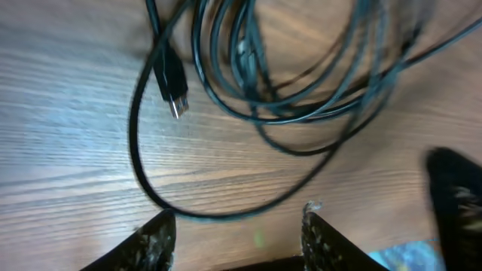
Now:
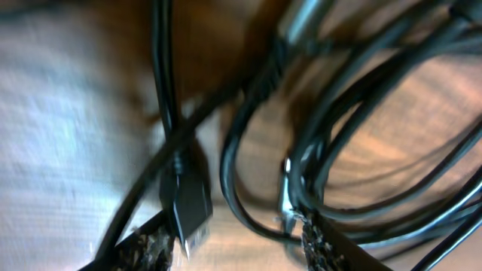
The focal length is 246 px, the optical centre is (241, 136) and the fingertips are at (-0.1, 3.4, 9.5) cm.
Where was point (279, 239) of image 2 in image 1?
[248, 118]
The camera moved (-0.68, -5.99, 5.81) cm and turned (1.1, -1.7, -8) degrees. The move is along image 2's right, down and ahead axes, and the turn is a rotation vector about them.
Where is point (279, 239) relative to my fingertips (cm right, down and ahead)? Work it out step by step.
In image 1: (248, 118)
Lens distortion: small
With the camera's turn undone = (248, 118) rotated by (-1.1, 1.7, 8) degrees = (257, 124)
Parallax in y = 124 - 239 = -115 px
Pixels from centre = 124 - 136 = -12 px
Depth = (focal length · move down - pixels from centre · move ahead) / parallax = (246 · (-5.99) - (-12) · 5.81) / (-115) = (-1473.54 - (-69.72)) / (-115) = -1403.82 / (-115) = 12.2 cm
Right of the camera = (x - centre x) · depth / focal length = (279 - 241) · 12.2 / 246 = 1.9 cm
Down from the camera = (y - centre y) · depth / focal length = (239 - 136) · 12.2 / 246 = 5.1 cm
From the fingertips = (right, down, depth) - fingertips = (1.9, 5.1, 12.2) - (-0.1, 3.4, 9.5) = (2.0, 1.7, 2.7) cm
Would closing now pinch that exact spot? no
